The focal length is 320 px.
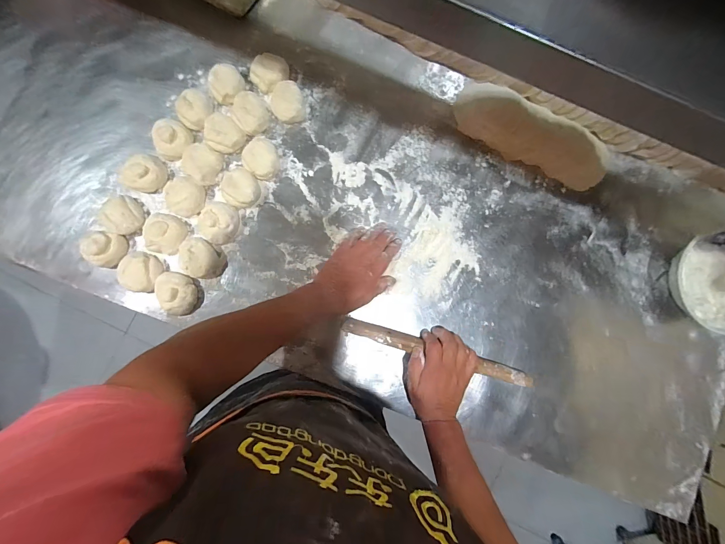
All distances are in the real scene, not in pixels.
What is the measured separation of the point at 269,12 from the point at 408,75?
9.55 inches

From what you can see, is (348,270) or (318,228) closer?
(348,270)

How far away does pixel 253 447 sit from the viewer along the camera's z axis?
232mm

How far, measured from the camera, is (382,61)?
1.701 feet

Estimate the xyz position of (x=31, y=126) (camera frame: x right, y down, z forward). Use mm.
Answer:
(-487, -215, 465)

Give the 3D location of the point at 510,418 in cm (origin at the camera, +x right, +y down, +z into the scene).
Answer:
(24.5, 24.3, 52.6)

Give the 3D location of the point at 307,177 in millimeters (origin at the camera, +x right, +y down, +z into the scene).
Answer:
(-89, -153, 512)

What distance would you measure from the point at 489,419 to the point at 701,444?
355mm

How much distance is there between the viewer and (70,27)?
0.463m

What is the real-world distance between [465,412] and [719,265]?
46.8 cm

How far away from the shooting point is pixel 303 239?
50.9 cm

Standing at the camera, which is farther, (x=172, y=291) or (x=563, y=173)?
(x=563, y=173)

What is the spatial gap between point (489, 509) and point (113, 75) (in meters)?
0.778

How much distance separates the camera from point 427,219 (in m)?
0.524

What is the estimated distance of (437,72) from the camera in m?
0.527

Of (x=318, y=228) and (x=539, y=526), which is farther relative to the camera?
(x=539, y=526)

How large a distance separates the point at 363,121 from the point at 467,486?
54.1 centimetres

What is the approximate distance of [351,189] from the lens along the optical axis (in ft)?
1.694

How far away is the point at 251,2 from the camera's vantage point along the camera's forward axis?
49.3cm

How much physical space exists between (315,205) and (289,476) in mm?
384

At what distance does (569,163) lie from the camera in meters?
0.522
